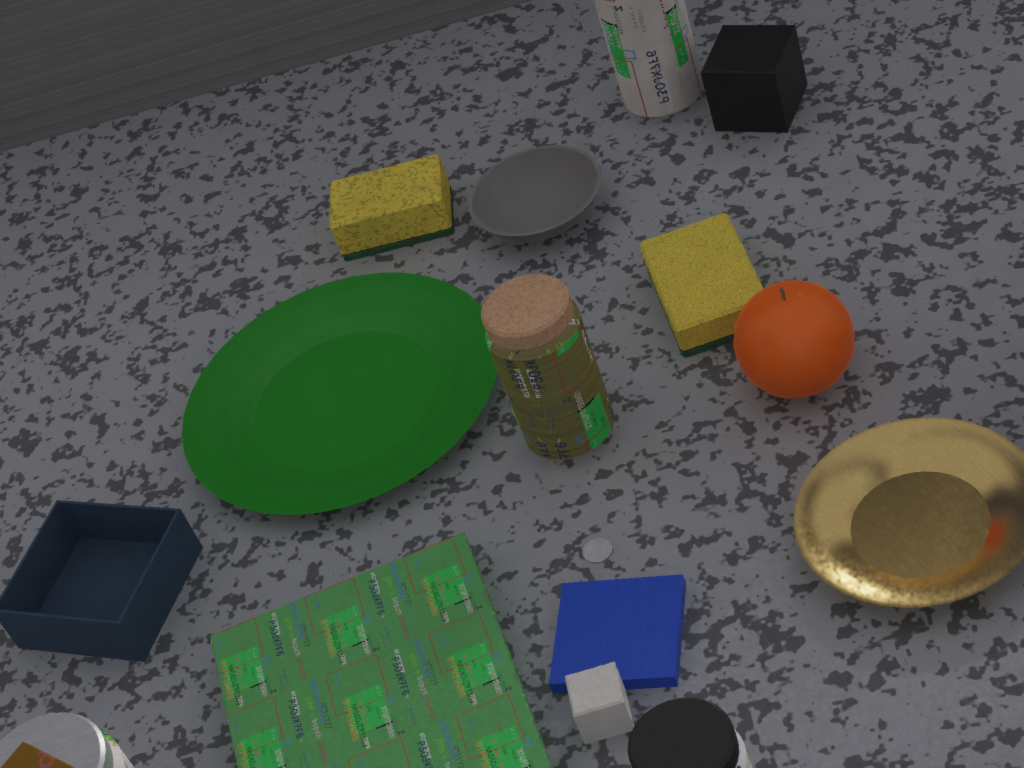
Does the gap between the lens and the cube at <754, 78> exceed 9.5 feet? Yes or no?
no
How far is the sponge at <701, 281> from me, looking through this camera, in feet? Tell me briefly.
Roughly 4.4 feet from the viewpoint.
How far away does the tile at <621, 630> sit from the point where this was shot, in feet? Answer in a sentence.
That's 3.8 feet.
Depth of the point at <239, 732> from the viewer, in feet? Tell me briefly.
3.9 feet, roughly.
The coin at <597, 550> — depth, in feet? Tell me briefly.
About 4.0 feet.
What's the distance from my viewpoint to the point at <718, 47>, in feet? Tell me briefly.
4.8 feet or so.
